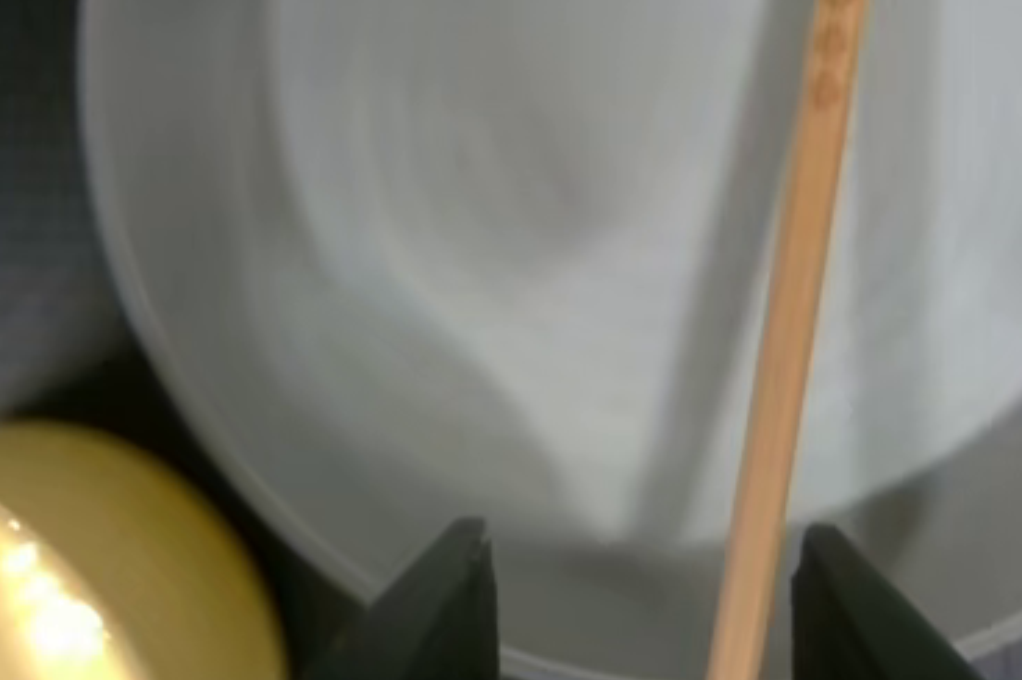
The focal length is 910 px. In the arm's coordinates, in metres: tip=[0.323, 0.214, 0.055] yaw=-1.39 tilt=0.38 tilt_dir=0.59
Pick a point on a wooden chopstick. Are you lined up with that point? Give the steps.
Wooden chopstick: at (767, 428)
Spot straight below the gripper: (686, 409)
Offset right in the picture ≈ 0.014 m
Offset up in the picture ≈ 0.004 m
Picture right, in the arm's axes = (cos(yaw), sin(yaw)) = (cos(-1.39), sin(-1.39)) = (0.180, -0.984)
Picture up, in the arm's axes = (-sin(yaw), cos(yaw)) = (0.984, 0.180)
Move = offset right * picture right + offset up * picture up = 0.014 * (0.180, -0.984) + 0.004 * (0.984, 0.180) = (0.006, -0.013) m
Goal = tip + move = (0.323, 0.214) + (0.006, -0.013) = (0.329, 0.201) m
Distance to move = sqrt(0.006^2 + (-0.013)^2) = 0.014 m
Lined up (within 0.02 m)? 0.014 < 0.02, so yes
